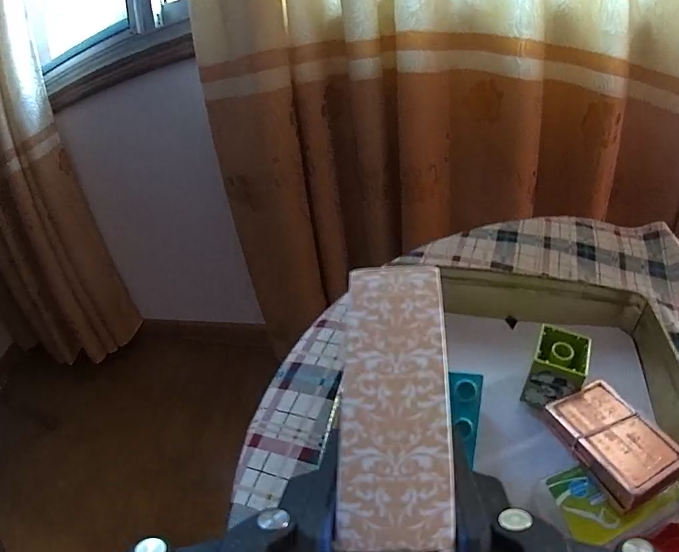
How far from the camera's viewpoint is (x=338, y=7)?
0.54m

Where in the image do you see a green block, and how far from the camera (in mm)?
(560, 361), 191 mm

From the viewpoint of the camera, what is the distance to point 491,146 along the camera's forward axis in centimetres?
59.9

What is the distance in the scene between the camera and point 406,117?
58.9 cm

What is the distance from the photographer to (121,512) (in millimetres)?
772

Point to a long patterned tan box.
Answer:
(396,418)

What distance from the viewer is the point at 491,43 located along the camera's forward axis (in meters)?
0.51

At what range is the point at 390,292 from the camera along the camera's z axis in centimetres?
10.8

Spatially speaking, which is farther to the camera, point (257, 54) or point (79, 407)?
point (79, 407)

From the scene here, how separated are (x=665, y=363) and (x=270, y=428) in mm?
250

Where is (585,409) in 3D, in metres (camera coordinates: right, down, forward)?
(0.122, 0.064, 0.168)

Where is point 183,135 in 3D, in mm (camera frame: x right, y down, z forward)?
(-352, -320, 836)

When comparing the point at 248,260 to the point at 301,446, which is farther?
the point at 248,260

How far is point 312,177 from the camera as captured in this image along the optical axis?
70.0 cm

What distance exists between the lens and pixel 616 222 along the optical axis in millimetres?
628

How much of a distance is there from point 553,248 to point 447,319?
6.22 inches

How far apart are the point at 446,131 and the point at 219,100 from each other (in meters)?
0.38

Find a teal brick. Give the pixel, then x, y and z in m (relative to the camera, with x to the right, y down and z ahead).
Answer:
(467, 411), at (0.051, 0.054, 0.152)

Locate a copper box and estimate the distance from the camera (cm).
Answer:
[617, 444], 14.1 cm

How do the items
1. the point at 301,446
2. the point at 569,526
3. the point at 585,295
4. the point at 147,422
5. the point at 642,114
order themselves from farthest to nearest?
the point at 147,422, the point at 642,114, the point at 585,295, the point at 301,446, the point at 569,526

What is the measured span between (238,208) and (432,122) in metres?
0.38

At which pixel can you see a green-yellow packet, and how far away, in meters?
[587,501], 0.137 meters
